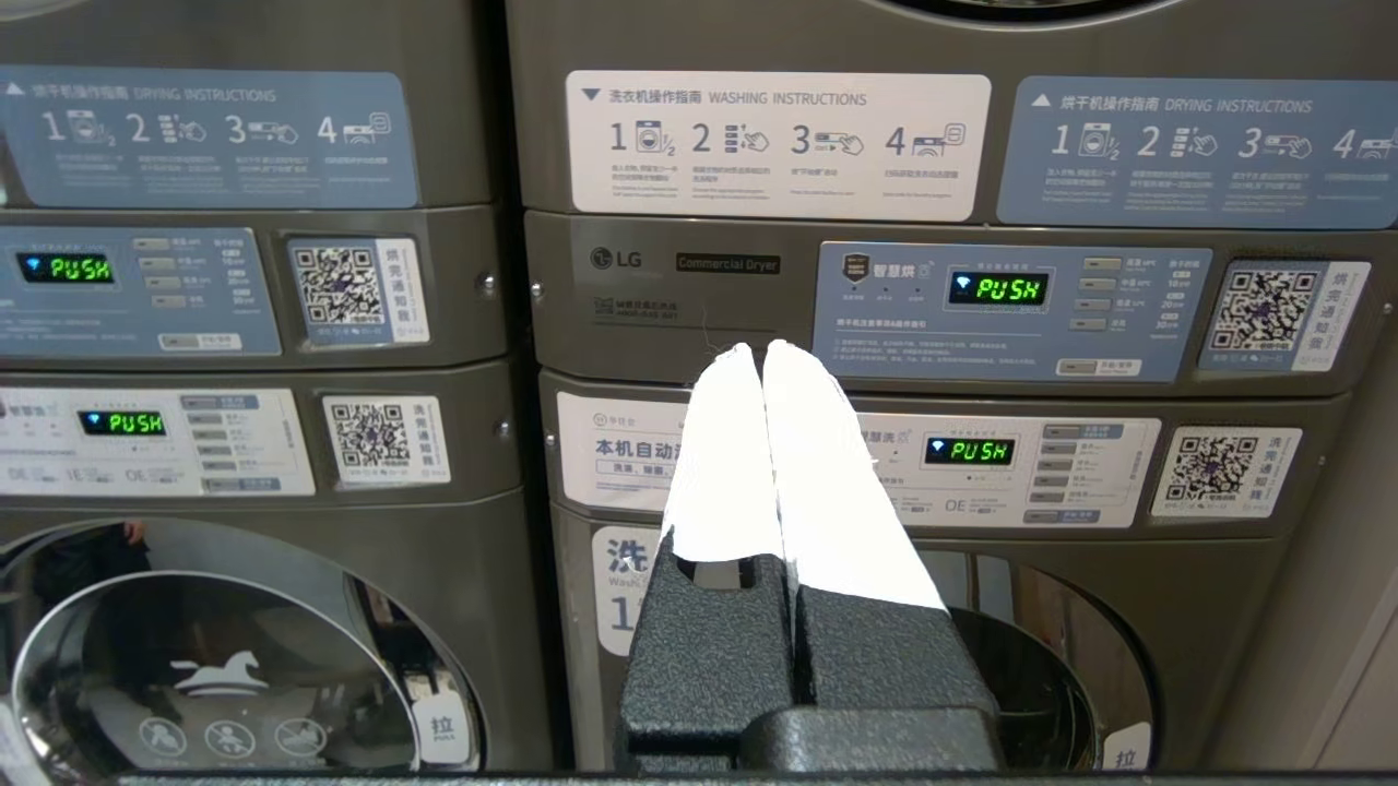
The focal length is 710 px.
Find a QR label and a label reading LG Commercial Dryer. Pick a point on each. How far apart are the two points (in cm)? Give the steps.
QR label: pixel (386, 429), depth ~ 61.8 cm
Label reading LG Commercial Dryer: pixel (696, 143), depth ~ 49.2 cm
Offset in the image plane ~ 34.0 cm
Depth offset = 61.8 - 49.2 = 12.6 cm
Distance = sqrt(offset in the image plane**2 + depth offset**2) = sqrt(34.0**2 + 12.6**2) = 36.3 cm
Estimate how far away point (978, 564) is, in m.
0.617
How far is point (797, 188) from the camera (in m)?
0.496
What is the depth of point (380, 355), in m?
0.590
